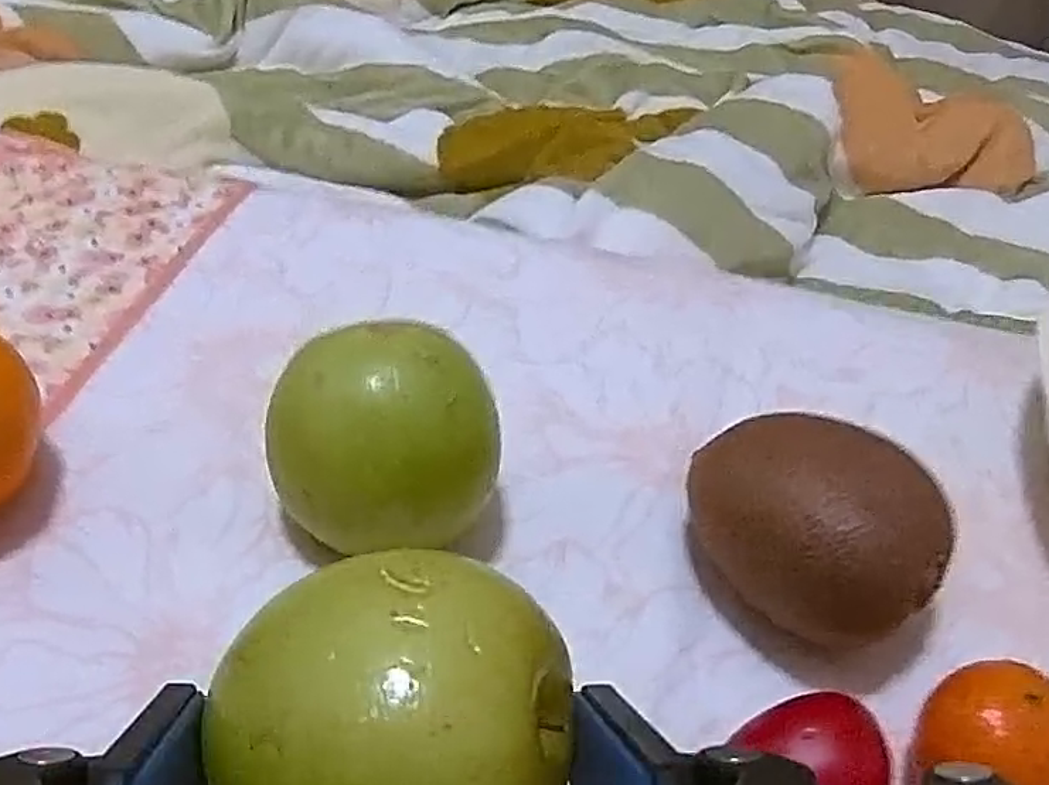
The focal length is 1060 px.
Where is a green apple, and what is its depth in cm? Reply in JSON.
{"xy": [385, 724], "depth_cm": 11.6}
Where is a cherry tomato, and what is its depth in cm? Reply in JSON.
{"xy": [827, 731], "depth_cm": 17.8}
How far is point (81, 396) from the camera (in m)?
0.28
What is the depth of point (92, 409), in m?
0.28
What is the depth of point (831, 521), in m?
0.20
